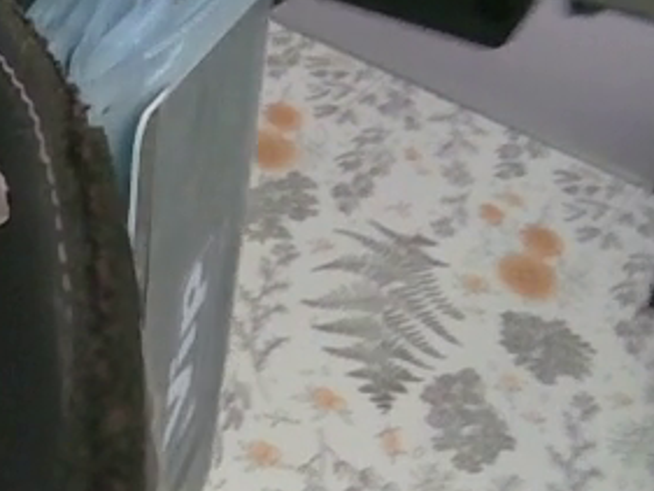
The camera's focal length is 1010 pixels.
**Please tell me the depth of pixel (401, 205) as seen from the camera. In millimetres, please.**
733 mm

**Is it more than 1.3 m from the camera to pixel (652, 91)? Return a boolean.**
False

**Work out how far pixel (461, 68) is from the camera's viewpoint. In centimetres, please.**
87.2 cm

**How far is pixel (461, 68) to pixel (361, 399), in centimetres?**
36.3 cm

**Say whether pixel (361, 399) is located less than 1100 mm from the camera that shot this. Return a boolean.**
True

